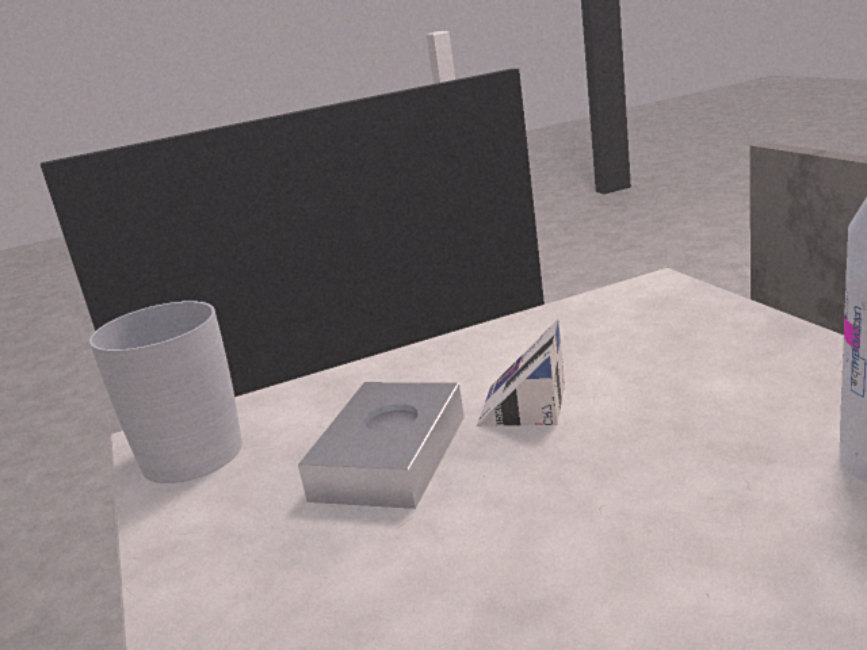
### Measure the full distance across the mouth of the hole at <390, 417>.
4.1 centimetres.

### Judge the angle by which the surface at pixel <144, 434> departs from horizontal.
86 deg.

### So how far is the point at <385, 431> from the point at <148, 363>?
17.5 centimetres.

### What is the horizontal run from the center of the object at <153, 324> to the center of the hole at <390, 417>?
17.4 centimetres.

